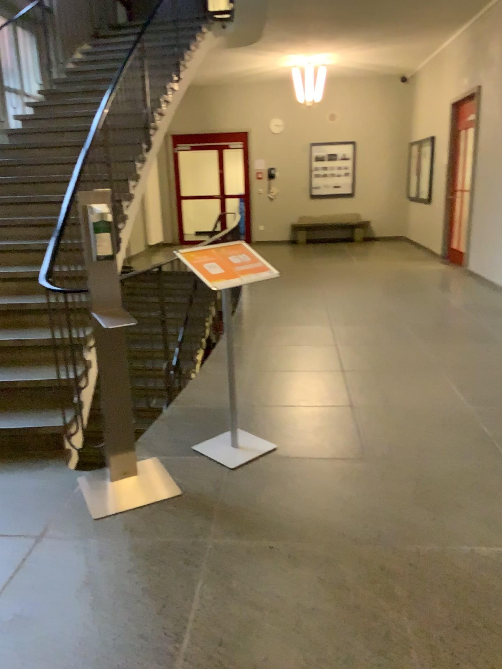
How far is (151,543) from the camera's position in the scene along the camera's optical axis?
215cm

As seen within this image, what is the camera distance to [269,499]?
8.04 ft

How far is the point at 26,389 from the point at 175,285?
1122 mm

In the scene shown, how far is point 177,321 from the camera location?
3703 mm

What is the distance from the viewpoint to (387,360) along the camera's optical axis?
422 centimetres

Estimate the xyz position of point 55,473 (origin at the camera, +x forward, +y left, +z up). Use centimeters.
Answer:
(273, 97, -72)

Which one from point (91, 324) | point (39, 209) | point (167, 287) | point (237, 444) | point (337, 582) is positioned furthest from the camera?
point (39, 209)

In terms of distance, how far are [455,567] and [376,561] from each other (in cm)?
27

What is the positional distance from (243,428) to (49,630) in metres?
1.58

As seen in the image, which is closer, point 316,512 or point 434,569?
point 434,569

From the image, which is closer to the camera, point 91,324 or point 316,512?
point 316,512

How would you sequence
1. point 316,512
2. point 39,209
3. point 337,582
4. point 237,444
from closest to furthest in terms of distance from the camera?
point 337,582 < point 316,512 < point 237,444 < point 39,209

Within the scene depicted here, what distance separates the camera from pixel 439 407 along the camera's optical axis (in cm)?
336

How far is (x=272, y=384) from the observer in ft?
12.5

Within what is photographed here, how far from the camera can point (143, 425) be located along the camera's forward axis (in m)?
3.08

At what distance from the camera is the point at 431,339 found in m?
4.66

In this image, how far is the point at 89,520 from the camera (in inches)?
91.3

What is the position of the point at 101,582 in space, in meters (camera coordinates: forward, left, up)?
(1.95, 0.52, -0.91)

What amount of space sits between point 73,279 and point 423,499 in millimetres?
1970

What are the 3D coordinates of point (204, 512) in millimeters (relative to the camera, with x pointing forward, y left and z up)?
(2355, 197, -792)

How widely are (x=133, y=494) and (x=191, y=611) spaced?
78 cm

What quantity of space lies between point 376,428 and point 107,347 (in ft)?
5.17
